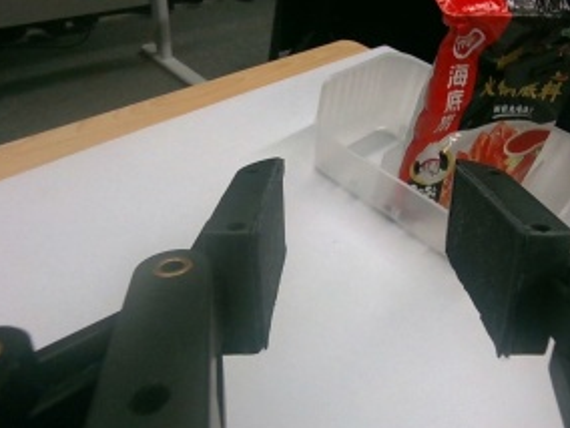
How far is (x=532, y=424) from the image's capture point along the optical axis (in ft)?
0.888

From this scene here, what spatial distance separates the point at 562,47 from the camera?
304 mm

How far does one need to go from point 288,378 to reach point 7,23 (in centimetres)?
173.0

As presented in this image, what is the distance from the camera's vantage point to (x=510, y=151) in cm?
36.9

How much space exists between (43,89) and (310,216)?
171.7cm

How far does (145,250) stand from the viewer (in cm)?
35.5

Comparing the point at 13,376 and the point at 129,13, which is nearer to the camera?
the point at 13,376

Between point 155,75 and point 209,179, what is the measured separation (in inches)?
65.66

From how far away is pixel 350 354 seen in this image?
301 millimetres

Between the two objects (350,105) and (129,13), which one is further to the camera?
(129,13)

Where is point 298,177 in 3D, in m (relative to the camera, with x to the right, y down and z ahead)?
(0.014, -0.036, 0.435)

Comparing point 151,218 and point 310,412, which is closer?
point 310,412

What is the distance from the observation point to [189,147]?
45.5 centimetres

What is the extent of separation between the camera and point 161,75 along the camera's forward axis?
6.320 feet

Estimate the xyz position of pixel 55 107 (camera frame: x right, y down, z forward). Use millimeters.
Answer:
(-824, -387, 1681)

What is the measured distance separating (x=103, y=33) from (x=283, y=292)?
2.209 metres

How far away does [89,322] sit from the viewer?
30.8cm

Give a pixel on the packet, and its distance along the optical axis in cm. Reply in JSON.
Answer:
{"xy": [474, 87], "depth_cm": 33.2}
